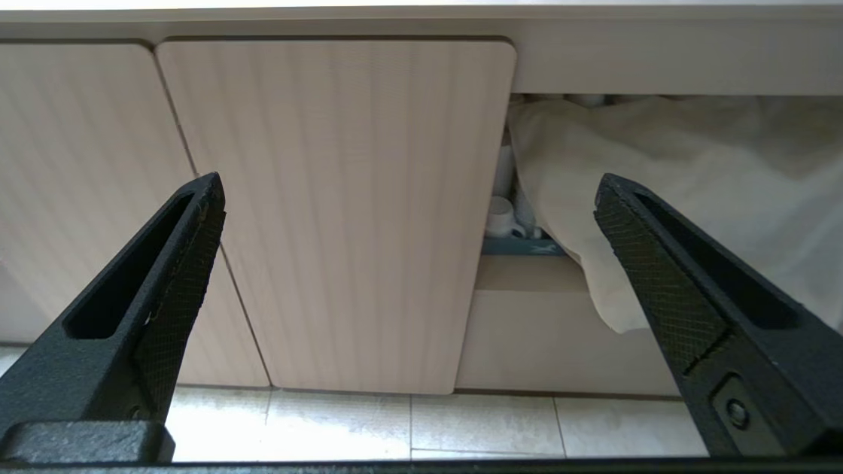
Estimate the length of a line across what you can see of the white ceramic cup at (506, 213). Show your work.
True span ~ 7.1 cm
Edge pixels: (506, 199), (506, 238)
Span in the image = 238 - 199 = 39 px
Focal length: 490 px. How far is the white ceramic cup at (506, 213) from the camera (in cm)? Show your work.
Depth = focal length * true span / span in the image = 490 * 7.1 / 39 = 89.2 cm
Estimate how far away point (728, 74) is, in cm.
55.3
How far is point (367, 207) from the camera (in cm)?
70.7
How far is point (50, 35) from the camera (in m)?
0.562
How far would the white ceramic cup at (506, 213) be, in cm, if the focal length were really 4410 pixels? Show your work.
Depth = focal length * true span / span in the image = 4410 * 7.1 / 39 = 802.8 cm
